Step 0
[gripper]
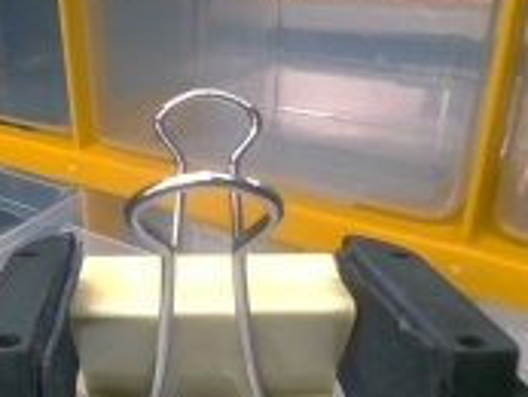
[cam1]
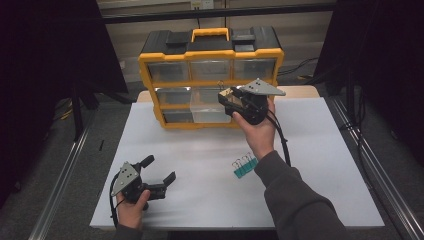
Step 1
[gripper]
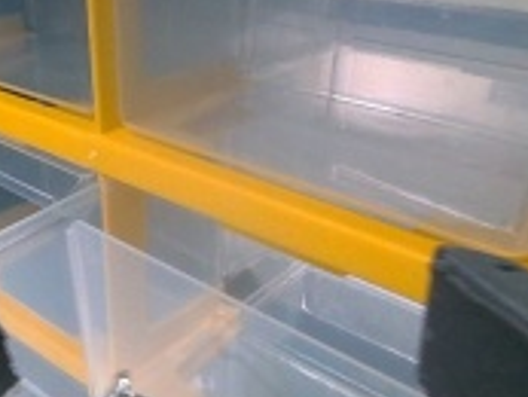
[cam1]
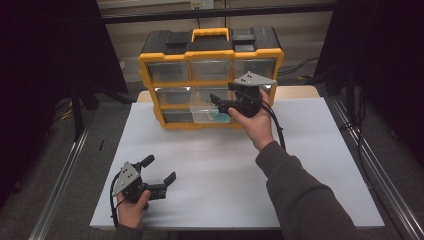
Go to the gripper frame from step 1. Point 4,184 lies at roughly 21.6 cm from the camera.
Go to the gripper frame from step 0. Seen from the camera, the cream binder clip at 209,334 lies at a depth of 8.9 cm.
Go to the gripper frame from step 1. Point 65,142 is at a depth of 20.1 cm.
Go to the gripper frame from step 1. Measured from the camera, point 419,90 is 14.3 cm away.
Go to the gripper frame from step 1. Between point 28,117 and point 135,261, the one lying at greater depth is point 28,117.
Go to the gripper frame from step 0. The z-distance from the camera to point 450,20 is 15.5 cm.
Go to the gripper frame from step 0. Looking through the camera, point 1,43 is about 22.9 cm away.
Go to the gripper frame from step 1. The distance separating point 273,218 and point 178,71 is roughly 4.7 cm.
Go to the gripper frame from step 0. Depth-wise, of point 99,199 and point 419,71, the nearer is point 419,71.
